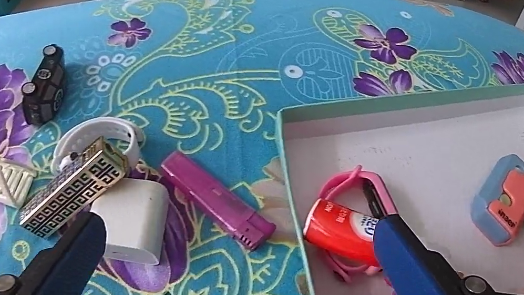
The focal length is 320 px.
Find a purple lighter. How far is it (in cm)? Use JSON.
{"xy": [216, 202], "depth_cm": 18.2}
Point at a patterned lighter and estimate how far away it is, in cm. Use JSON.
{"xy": [74, 191], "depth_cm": 15.8}
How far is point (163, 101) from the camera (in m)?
0.241
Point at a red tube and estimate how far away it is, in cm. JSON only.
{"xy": [337, 231], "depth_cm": 13.8}
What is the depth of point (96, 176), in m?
0.159
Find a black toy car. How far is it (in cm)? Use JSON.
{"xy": [45, 83], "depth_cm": 21.9}
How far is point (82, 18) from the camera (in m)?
0.316
